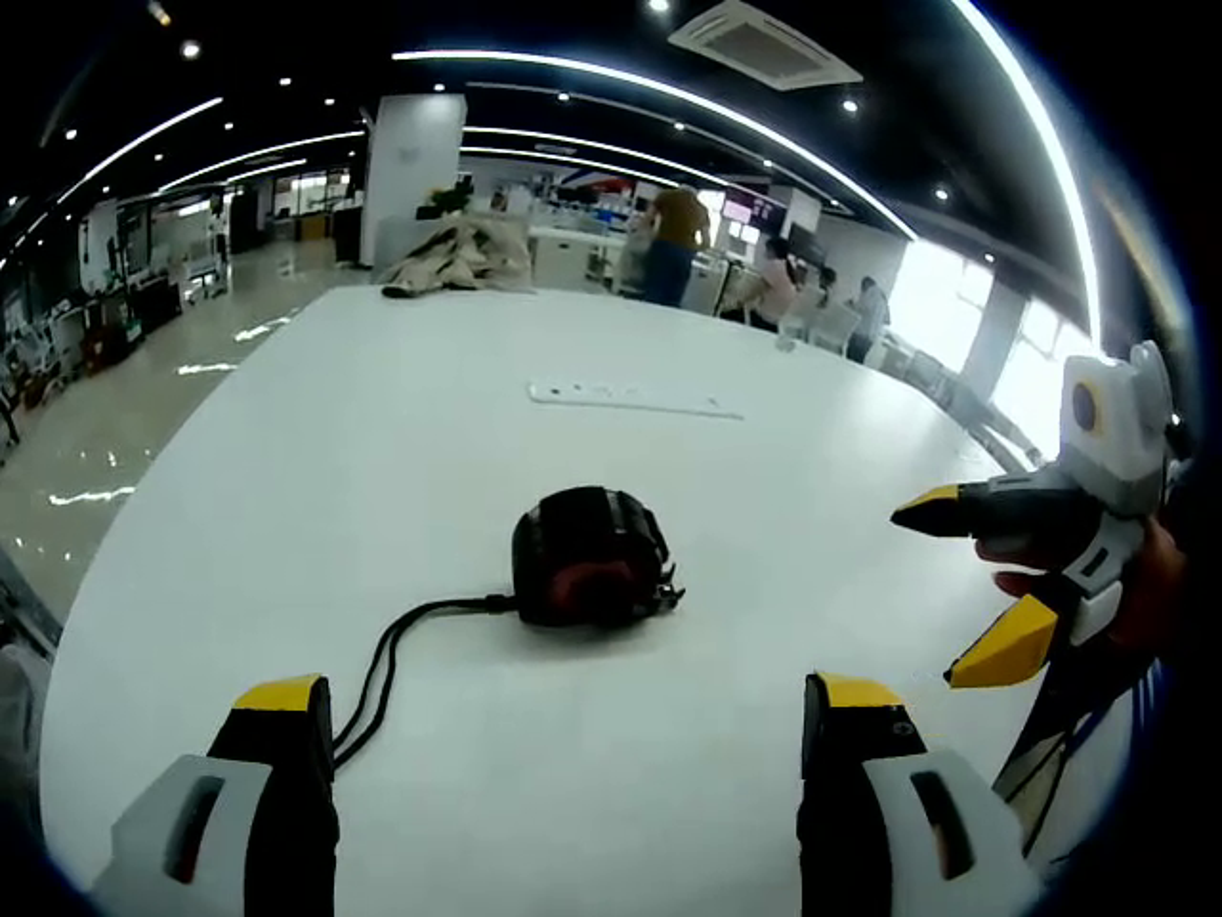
The tape measure measures 0.087 m across.
The tape measure sits 0.199 m from the camera.
